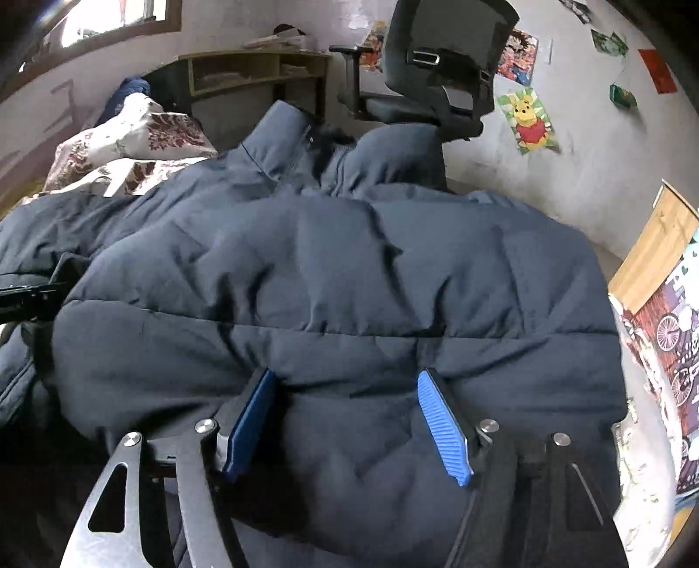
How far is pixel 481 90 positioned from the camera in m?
0.57

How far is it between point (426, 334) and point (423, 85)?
0.77 meters

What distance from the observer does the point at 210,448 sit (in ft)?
0.22

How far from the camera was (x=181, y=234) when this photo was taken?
0.15 m

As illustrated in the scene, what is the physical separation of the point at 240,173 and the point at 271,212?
135 millimetres

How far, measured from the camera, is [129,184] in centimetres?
31.2

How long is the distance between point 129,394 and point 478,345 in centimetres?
18.1

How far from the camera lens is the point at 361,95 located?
2.155 feet

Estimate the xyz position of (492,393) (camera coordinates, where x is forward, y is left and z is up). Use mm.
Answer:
(110, -70, -43)

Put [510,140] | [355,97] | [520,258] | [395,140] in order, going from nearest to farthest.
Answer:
1. [520,258]
2. [395,140]
3. [355,97]
4. [510,140]

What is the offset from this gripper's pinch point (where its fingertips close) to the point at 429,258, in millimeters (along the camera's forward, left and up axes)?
(8, -44, 60)

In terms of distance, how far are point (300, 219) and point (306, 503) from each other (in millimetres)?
142

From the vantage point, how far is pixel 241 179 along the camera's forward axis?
0.23 metres

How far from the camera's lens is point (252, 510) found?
7.5cm

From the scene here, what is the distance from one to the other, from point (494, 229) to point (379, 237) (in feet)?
0.25

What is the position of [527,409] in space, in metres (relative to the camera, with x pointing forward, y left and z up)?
(0.100, -0.087, -0.051)

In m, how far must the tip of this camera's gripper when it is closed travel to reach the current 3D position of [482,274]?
0.09

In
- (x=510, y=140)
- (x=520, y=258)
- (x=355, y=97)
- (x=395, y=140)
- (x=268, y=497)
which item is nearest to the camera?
(x=268, y=497)

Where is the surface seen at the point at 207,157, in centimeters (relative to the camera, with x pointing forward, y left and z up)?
(45.5, 29.2, 30.8)

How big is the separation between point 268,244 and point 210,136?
1.36 metres

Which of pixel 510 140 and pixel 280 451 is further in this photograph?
pixel 510 140

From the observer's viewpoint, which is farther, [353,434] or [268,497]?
[353,434]

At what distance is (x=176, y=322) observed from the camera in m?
0.12

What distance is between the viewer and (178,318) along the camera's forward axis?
0.12 meters

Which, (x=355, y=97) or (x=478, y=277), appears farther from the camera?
(x=355, y=97)

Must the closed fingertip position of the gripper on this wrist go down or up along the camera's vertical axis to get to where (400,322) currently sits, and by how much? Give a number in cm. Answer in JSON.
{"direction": "up", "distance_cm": 2.7}

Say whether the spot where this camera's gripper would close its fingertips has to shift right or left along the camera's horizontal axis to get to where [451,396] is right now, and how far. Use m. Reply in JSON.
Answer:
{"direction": "right", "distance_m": 0.040}
